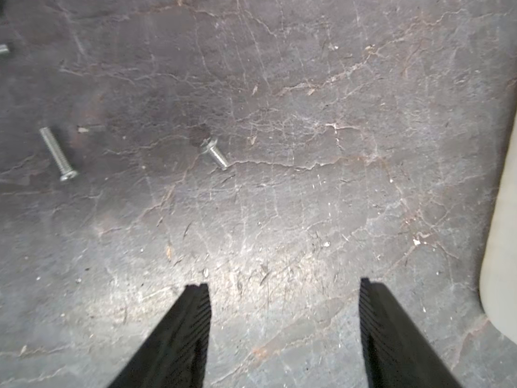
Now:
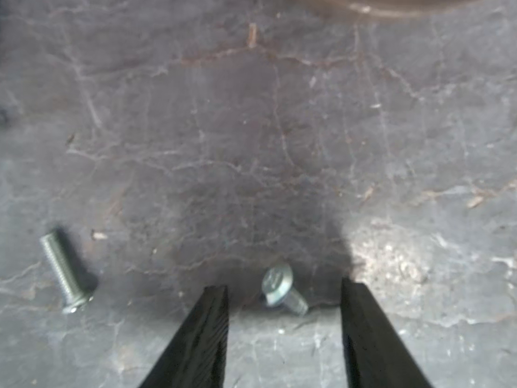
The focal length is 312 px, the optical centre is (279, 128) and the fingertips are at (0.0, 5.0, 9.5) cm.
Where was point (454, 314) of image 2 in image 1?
[312, 160]
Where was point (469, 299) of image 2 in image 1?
[318, 150]
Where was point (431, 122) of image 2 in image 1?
[282, 48]
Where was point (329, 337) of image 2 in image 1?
[244, 185]
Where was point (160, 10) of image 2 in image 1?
out of view
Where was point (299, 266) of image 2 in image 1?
[220, 138]
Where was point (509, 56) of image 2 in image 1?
[313, 13]
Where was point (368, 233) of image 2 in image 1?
[258, 114]
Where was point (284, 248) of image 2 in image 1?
[210, 128]
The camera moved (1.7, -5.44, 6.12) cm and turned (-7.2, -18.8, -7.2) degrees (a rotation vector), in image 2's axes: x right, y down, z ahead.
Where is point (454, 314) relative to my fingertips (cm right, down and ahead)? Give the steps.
Same point in image 1: (312, 160)
Lens distortion: small
Without the rotation = (312, 160) rotated by (7.2, 18.8, 7.2) degrees = (420, 133)
Shift in y = 133 - 314 = -181 px
Pixels from centre = 133 - 128 = 5 px
Depth = (focal length * move down - pixels from centre * move ahead) / shift = (312 * (-5.44) - 5 * 6.12) / (-181) = (-1697.28 - 30.6) / (-181) = -1727.88 / (-181) = 9.5 cm
Right of the camera ≈ 5.4 cm
Down from the camera ≈ 5.4 cm
Offset = (right, down, depth) - fingertips = (5.4, 5.4, 9.5) - (0.0, 5.0, 9.5) = (5.4, 0.4, 0.0) cm
Between the fingers? no
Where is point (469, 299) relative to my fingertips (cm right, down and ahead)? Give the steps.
Same point in image 1: (318, 150)
Lens distortion: small
Without the rotation = (318, 150) rotated by (7.2, 18.8, 7.2) degrees = (429, 123)
Shift in y = 123 - 299 = -176 px
Pixels from centre = 123 - 128 = -5 px
Depth = (focal length * move down - pixels from centre * move ahead) / shift = (312 * (-5.44) - (-5) * 6.12) / (-176) = (-1697.28 - (-30.6)) / (-176) = -1666.68 / (-176) = 9.5 cm
Right of the camera ≈ 5.8 cm
Down from the camera ≈ 4.9 cm
Offset = (right, down, depth) - fingertips = (5.8, 4.9, 9.5) - (0.0, 5.0, 9.5) = (5.8, -0.1, 0.0) cm
Between the fingers? no
